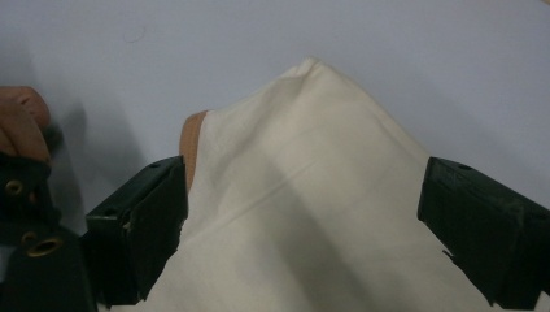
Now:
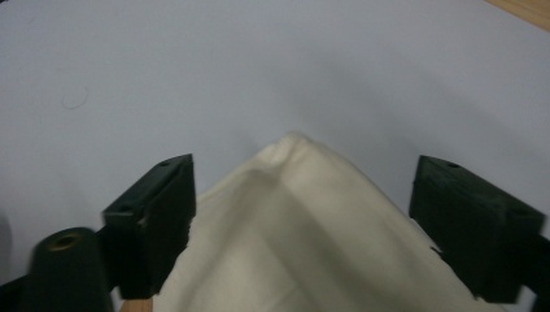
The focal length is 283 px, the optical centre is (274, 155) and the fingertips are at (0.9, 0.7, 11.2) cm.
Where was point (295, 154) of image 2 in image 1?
[313, 72]
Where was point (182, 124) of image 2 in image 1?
[220, 51]
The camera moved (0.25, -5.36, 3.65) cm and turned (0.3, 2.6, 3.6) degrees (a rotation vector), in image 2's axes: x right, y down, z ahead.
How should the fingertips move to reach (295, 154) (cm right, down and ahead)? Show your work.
In image 1: (313, 72)
Lens distortion: small
Corrected for the turn = (313, 72) rotated by (-0.3, -2.6, -3.6) degrees = (295, 72)
Disparity in y = 72 - 154 = -82 px
Pixels from centre = 72 - 155 = -83 px
Depth = (focal length * move down - pixels from centre * move ahead) / disparity = (283 * (-5.36) - (-83) * 3.65) / (-82) = (-1516.88 - (-302.95)) / (-82) = -1213.93 / (-82) = 14.8 cm
Right of the camera = (x - centre x) * depth / focal length = (295 - 274) * 14.8 / 283 = 1.1 cm
Down from the camera = (y - centre y) * depth / focal length = (154 - 155) * 14.8 / 283 = -0.1 cm
From the fingertips = (right, down, depth) - fingertips = (1.1, -0.1, 14.8) - (0.9, 0.7, 11.2) = (0.2, -0.8, 3.6) cm
If I closed now, would that point be between the fingertips? no
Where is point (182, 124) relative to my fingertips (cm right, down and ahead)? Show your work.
In image 1: (220, 51)
Lens distortion: small
Corrected for the turn = (220, 51) rotated by (-0.3, -2.6, -3.6) degrees = (200, 56)
Disparity in y = 56 - 124 = -68 px
Pixels from centre = 56 - 155 = -99 px
Depth = (focal length * move down - pixels from centre * move ahead) / disparity = (283 * (-5.36) - (-99) * 3.65) / (-68) = (-1516.88 - (-361.35)) / (-68) = -1155.53 / (-68) = 17.0 cm
Right of the camera = (x - centre x) * depth / focal length = (182 - 274) * 17.0 / 283 = -5.5 cm
Down from the camera = (y - centre y) * depth / focal length = (124 - 155) * 17.0 / 283 = -1.9 cm
From the fingertips = (right, down, depth) - fingertips = (-5.5, -1.9, 17.0) - (0.9, 0.7, 11.2) = (-6.4, -2.6, 5.8) cm
If I closed now, would that point be between the fingertips? no
